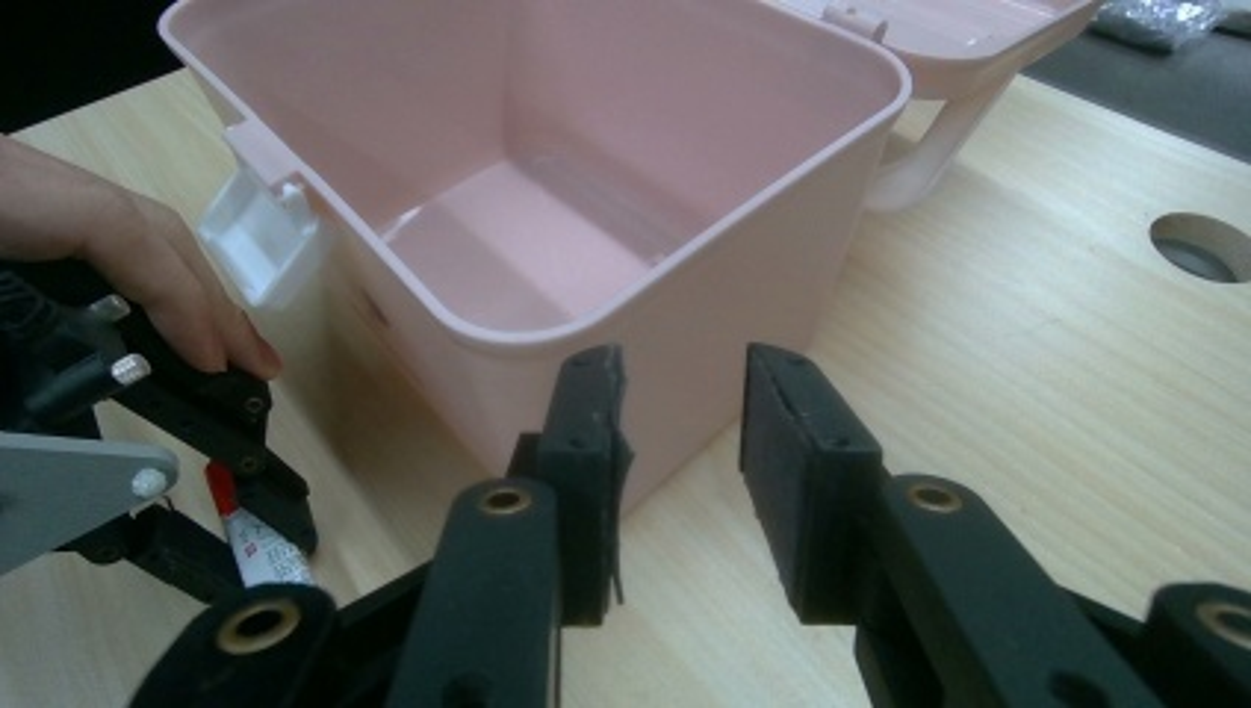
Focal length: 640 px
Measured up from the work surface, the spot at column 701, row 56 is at 9.9 cm.
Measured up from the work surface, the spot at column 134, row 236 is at 12.0 cm.
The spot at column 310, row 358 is 0.0 cm above the work surface.
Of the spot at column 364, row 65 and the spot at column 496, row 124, the spot at column 364, row 65 is higher.
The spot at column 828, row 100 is 10.7 cm above the work surface.
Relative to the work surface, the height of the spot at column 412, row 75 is 6.7 cm.
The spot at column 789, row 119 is 9.3 cm above the work surface.
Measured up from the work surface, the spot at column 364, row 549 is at 0.0 cm.
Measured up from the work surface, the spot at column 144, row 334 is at 9.8 cm.
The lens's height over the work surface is 23.4 cm.
